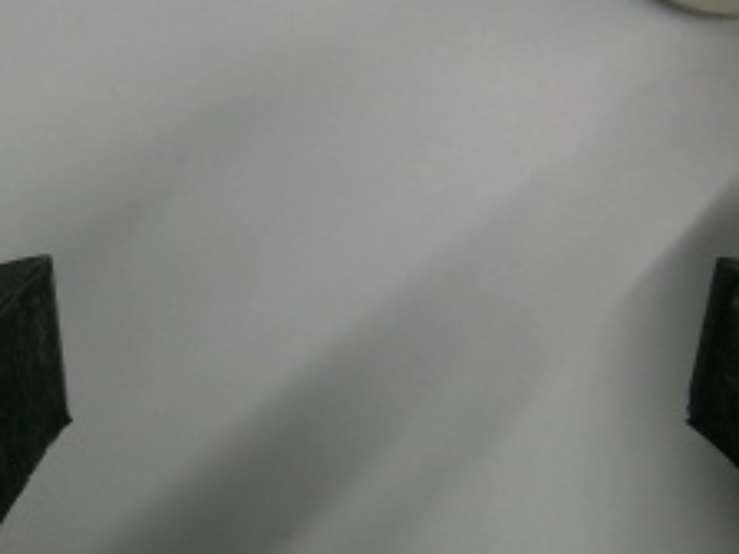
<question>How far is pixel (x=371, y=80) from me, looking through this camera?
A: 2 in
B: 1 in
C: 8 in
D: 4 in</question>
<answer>C</answer>
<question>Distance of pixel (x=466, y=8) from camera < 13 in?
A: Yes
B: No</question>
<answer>A</answer>
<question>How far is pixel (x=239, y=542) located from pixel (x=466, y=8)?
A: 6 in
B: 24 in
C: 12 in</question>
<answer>A</answer>
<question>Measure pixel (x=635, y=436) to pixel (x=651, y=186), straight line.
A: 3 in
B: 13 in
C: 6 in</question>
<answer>A</answer>
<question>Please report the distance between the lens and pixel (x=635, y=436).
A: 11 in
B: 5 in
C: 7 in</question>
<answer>C</answer>
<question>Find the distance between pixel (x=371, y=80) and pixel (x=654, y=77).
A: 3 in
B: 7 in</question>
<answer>A</answer>
